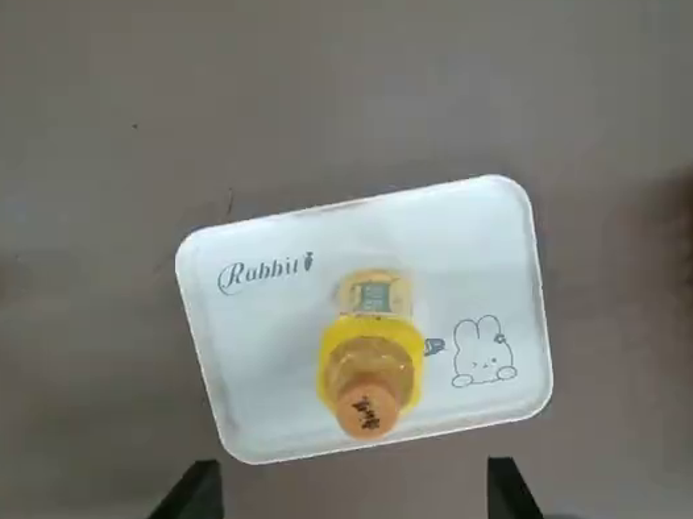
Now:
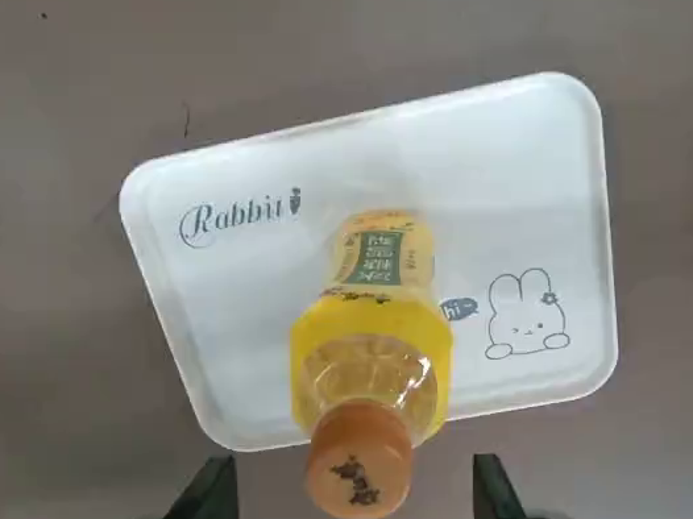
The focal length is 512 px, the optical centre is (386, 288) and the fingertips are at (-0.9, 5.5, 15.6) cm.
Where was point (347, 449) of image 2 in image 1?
[363, 389]
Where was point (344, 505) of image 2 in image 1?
[358, 429]
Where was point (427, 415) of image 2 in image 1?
[406, 396]
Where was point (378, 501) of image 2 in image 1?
[379, 426]
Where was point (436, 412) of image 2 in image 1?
[412, 399]
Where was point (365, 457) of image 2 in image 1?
[373, 397]
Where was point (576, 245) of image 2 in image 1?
[518, 298]
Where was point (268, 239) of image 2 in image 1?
[286, 289]
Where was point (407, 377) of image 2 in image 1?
[397, 362]
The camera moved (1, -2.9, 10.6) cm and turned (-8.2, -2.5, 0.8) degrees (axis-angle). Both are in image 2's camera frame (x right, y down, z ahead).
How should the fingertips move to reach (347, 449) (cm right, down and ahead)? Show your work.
In image 1: (363, 389)
Lens distortion: small
Corrected for the turn = (363, 389) rotated by (8.2, 2.5, -0.8) degrees = (386, 315)
Parallax in y = 315 - 449 = -134 px
Pixels from centre = 315 - 288 = 27 px
Depth = (focal length * move down - pixels from centre * move ahead) / parallax = (512 * (-2.9) - 27 * 10.6) / (-134) = (-1484.8 - 286.2) / (-134) = -1771 / (-134) = 13.2 cm
Right of the camera = (x - centre x) * depth / focal length = (347 - 386) * 13.2 / 512 = -1.0 cm
Down from the camera = (y - centre y) * depth / focal length = (449 - 288) * 13.2 / 512 = 4.2 cm
Offset = (right, down, depth) - fingertips = (-1.0, 4.2, 13.2) - (-0.9, 5.5, 15.6) = (-0.1, -1.3, -2.4) cm
Is that point where the fingertips would close? maybe
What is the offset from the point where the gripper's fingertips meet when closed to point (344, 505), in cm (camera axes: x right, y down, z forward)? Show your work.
In image 1: (358, 429)
Lens distortion: small
Corrected for the turn = (358, 429) rotated by (8.2, 2.5, -0.8) degrees = (382, 353)
Parallax in y = 353 - 505 = -152 px
Pixels from centre = 353 - 288 = 65 px
Depth = (focal length * move down - pixels from centre * move ahead) / parallax = (512 * (-2.9) - 65 * 10.6) / (-152) = (-1484.8 - 689) / (-152) = -2173.8 / (-152) = 14.3 cm
Right of the camera = (x - centre x) * depth / focal length = (344 - 386) * 14.3 / 512 = -1.2 cm
Down from the camera = (y - centre y) * depth / focal length = (505 - 288) * 14.3 / 512 = 6.1 cm
Offset = (right, down, depth) - fingertips = (-1.2, 6.1, 14.3) - (-0.9, 5.5, 15.6) = (-0.3, 0.6, -1.3) cm
Is that point where the fingertips would close? yes
